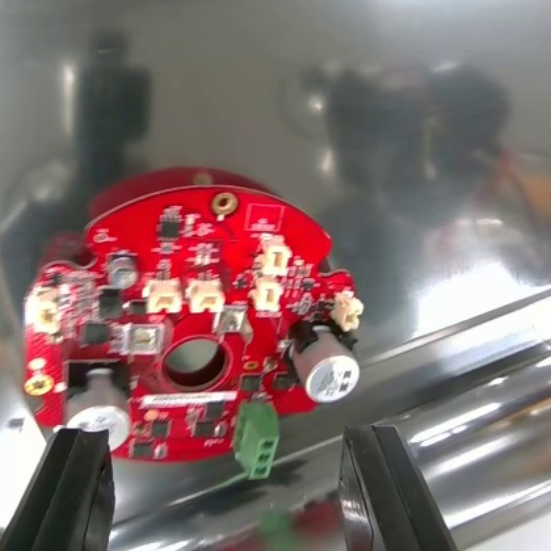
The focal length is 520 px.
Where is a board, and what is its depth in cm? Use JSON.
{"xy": [186, 322], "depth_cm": 13.9}
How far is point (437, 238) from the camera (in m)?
0.17
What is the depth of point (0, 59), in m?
0.13
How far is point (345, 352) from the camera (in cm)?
13.9
